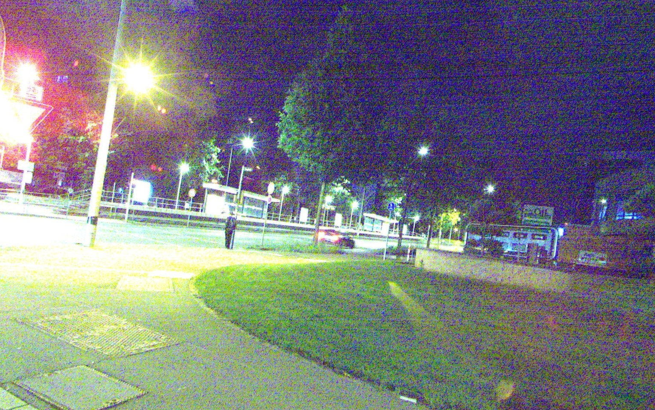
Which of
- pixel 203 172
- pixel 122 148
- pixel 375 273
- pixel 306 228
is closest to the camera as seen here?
pixel 375 273

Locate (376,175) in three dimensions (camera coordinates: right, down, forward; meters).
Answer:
(2.88, -1.71, 25.72)

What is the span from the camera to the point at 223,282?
816 centimetres

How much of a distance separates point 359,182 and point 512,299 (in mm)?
19236

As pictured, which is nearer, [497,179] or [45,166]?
[45,166]

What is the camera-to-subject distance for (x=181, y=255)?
1356 cm

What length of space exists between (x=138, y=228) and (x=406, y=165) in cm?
2068

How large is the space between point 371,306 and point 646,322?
3819mm

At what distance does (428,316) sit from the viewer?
19.0ft

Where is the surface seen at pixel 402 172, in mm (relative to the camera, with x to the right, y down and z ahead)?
(6229, -2599, 36025)

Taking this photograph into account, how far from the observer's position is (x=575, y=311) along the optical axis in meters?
6.15

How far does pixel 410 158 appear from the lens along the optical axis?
4026cm

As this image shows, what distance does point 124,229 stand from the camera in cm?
2282

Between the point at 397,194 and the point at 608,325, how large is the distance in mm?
32619

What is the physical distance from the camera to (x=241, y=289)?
7372 mm

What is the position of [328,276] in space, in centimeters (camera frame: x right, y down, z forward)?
(1, 130, 794)

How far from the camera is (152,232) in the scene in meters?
23.4

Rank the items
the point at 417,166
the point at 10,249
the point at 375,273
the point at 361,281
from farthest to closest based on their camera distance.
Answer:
1. the point at 417,166
2. the point at 10,249
3. the point at 375,273
4. the point at 361,281

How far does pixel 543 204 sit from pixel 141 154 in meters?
61.8

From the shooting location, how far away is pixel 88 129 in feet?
150

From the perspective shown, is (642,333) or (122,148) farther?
(122,148)

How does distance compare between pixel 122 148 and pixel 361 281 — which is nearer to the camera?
pixel 361 281

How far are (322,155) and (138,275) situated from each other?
16.5m
